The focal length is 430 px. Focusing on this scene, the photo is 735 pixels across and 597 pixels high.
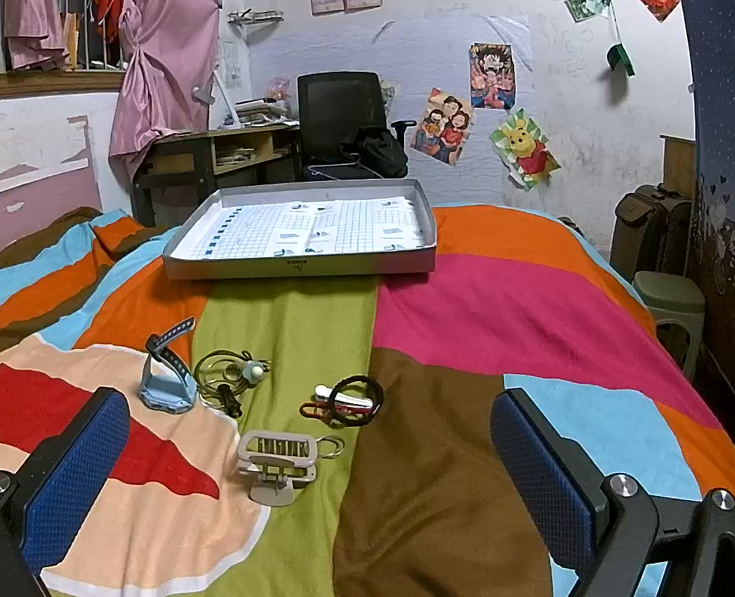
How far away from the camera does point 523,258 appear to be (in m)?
0.524

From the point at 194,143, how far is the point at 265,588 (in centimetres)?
135.9

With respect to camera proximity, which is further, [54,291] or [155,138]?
[155,138]

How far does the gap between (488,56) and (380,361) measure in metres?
2.136

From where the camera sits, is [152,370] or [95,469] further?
[152,370]

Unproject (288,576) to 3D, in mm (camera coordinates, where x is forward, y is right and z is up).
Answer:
(226, -43, -177)

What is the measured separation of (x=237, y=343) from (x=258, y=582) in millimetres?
285

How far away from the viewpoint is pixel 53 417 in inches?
12.69

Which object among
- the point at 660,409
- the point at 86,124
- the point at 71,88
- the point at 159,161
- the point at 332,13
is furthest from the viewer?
the point at 332,13

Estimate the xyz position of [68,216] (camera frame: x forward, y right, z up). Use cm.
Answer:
(106.1, -90.9, 24.3)

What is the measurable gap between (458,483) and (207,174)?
129.3cm

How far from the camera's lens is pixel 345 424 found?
0.376m

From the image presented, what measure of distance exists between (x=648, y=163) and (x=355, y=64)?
1768 millimetres

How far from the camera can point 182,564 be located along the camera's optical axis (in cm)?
22.4

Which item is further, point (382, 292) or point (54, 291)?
point (54, 291)

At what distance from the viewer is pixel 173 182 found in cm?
133.7

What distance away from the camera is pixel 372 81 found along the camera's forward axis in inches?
81.18

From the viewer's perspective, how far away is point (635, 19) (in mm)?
1661

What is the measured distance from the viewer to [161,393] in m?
0.374

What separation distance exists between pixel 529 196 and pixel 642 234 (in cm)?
107.8

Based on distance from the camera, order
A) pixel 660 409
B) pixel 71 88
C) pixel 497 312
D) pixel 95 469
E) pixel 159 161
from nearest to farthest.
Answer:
pixel 95 469
pixel 660 409
pixel 497 312
pixel 71 88
pixel 159 161

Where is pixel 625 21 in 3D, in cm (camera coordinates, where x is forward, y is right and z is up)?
(168.2, 151.3, 146.6)

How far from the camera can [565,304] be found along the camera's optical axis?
18.22 inches
